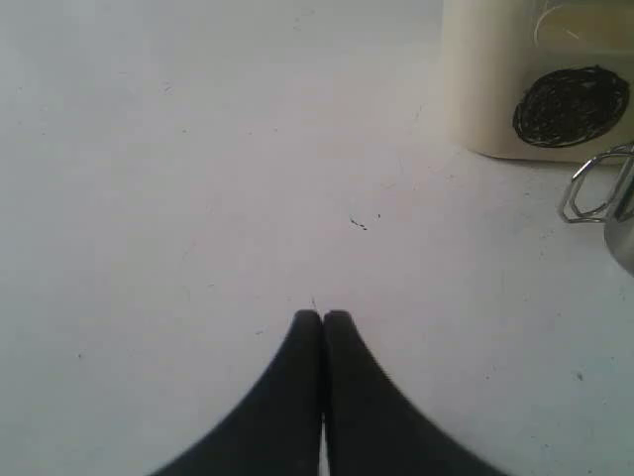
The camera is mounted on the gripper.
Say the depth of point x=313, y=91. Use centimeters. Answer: 45.8 cm
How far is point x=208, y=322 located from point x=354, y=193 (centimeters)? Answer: 13.9 cm
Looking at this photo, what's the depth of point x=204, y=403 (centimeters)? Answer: 24.1 cm
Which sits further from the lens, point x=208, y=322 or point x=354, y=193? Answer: point x=354, y=193
